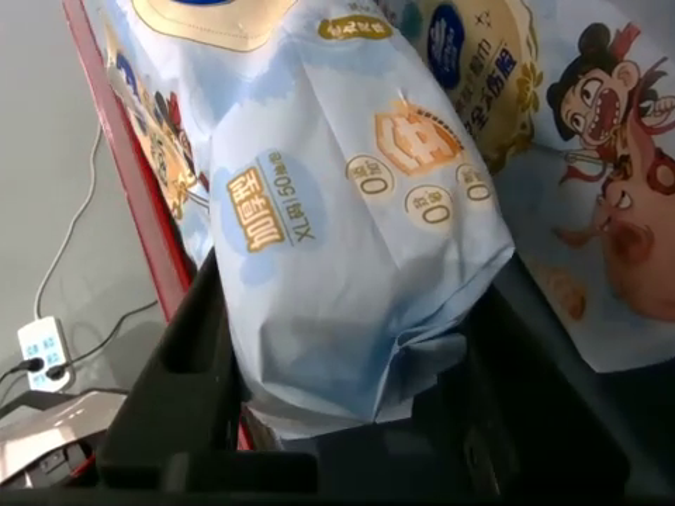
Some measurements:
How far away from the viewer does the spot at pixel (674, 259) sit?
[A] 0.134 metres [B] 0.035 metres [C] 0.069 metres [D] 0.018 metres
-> [A]
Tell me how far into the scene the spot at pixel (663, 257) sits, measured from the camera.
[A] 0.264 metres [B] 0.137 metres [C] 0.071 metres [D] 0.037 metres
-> [B]
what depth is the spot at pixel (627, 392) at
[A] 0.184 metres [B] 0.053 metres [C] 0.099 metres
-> [A]
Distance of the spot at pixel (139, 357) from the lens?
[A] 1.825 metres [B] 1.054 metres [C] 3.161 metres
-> [B]
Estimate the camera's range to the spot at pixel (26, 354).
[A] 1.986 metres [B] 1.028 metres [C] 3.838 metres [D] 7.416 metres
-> [B]
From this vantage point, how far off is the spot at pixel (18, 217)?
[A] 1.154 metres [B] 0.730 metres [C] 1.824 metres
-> [A]
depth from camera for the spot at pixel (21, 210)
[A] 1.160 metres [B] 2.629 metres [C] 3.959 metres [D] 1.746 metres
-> [A]
